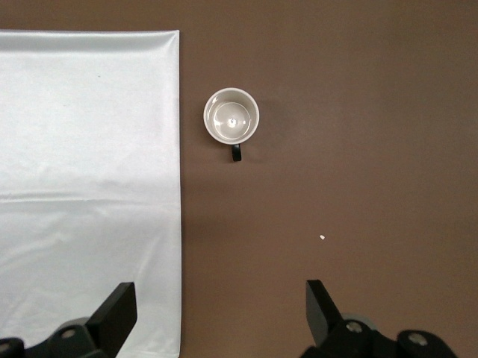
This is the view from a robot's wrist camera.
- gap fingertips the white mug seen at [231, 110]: 44.8 centimeters
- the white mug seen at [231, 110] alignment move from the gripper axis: left 0.3 centimeters / up 14.9 centimeters
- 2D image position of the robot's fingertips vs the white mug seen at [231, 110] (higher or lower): lower
